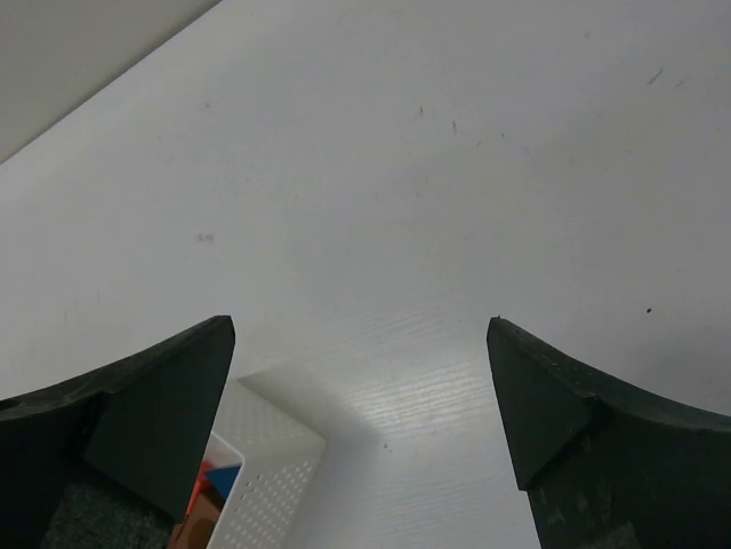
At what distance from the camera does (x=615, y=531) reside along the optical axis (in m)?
0.07

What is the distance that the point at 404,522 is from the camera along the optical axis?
0.33 meters

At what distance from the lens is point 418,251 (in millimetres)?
369

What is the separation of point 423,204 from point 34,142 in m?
0.67

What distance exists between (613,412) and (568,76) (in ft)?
1.12

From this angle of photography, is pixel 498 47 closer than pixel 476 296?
No

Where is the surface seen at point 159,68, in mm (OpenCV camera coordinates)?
(-288, -270, 590)

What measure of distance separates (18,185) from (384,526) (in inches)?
28.88

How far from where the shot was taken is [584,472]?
0.08 m

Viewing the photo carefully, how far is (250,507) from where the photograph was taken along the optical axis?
30.0cm

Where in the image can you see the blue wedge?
(226,478)

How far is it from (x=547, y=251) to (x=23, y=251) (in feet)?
2.30

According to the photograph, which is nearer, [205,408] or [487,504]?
[205,408]

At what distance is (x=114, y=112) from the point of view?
24.13 inches

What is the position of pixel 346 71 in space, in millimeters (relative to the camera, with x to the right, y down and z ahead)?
(-29, -199, 446)

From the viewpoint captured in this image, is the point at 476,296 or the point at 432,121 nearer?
the point at 476,296

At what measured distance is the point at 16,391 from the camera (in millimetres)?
566

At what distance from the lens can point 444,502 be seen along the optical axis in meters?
0.32
